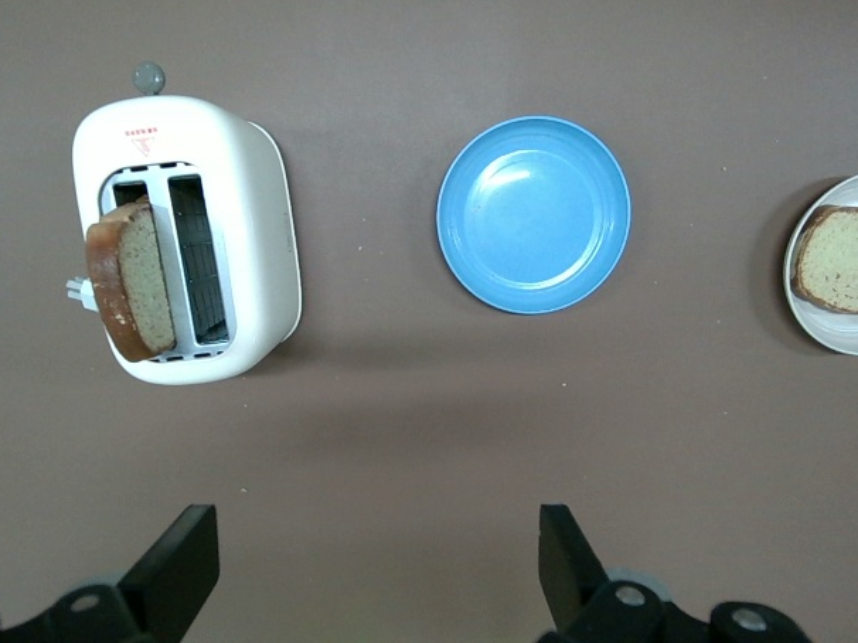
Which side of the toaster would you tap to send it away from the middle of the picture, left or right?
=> right
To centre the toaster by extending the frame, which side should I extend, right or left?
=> left
